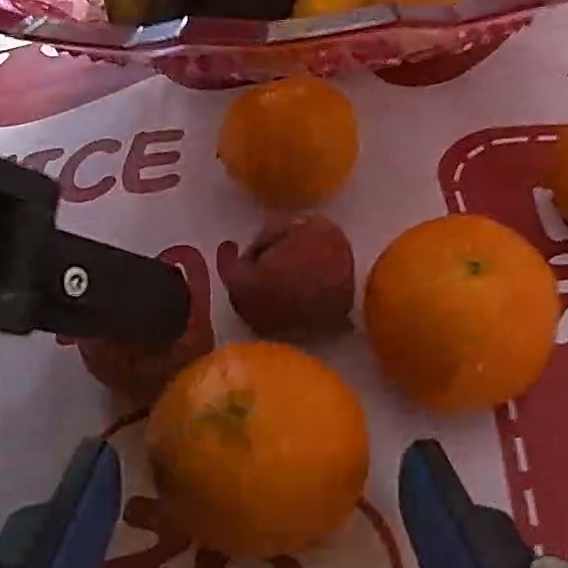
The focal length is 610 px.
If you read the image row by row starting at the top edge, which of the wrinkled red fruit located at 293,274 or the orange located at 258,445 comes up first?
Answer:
The wrinkled red fruit.
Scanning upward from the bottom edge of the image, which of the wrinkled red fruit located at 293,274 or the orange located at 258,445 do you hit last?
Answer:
The wrinkled red fruit.
